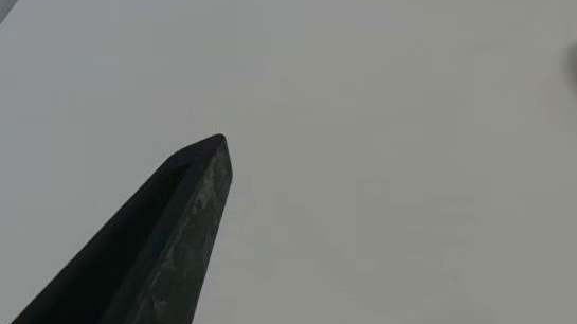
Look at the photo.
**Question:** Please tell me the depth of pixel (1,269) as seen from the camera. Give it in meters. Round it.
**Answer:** The estimated depth of pixel (1,269) from the camera is 0.29 meters.

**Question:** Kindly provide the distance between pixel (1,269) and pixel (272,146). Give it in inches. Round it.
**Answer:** A string stretched from pixel (1,269) to pixel (272,146) would measure 5 inches.

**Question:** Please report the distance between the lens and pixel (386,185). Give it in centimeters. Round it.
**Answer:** From the viewpoint of this photo, pixel (386,185) is 27 centimeters away.

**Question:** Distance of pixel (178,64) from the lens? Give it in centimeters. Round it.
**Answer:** In camera coordinates, pixel (178,64) has a depth of 37 centimeters.

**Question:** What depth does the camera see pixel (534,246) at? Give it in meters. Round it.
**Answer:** The z-distance from the camera to pixel (534,246) is 0.23 meters.

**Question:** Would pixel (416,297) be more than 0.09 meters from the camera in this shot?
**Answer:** yes

